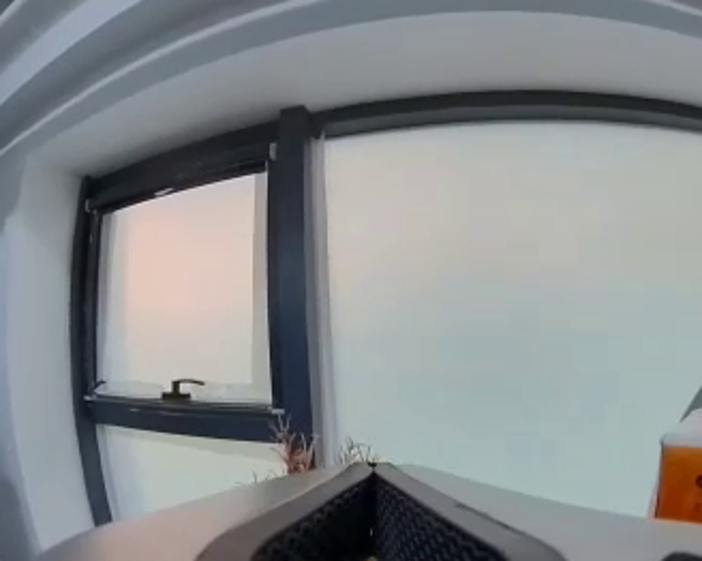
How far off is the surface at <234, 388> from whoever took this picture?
90.6 cm

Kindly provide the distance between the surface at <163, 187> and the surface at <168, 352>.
54.8 cm

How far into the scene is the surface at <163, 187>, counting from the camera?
99.0 cm

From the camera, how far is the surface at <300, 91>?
81.9 cm

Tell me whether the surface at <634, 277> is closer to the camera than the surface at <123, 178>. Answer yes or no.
Yes

